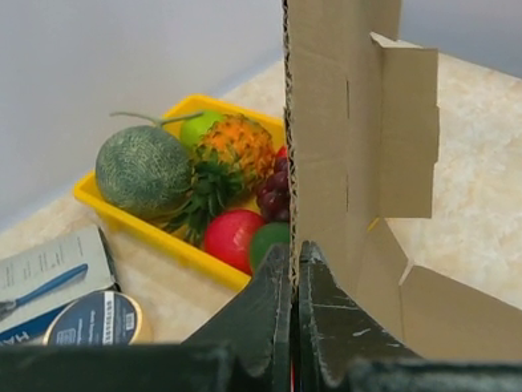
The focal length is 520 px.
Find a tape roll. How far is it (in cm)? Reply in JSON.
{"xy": [105, 318], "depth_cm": 54.9}
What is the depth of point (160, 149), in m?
0.634
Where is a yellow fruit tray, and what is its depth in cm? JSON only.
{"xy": [170, 242], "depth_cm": 58.3}
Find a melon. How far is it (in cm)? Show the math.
Location: (144, 168)
Edge pixels: (101, 149), (188, 192)
Apparent size = √((188 − 101)² + (192 − 149)²) = 97 px
True size ≈ 11.7 cm
Depth = focal length × true size / apparent size = 520 × 11.7 / 97 = 62.7 cm
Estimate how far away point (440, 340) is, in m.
0.510
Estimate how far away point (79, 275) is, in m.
0.603
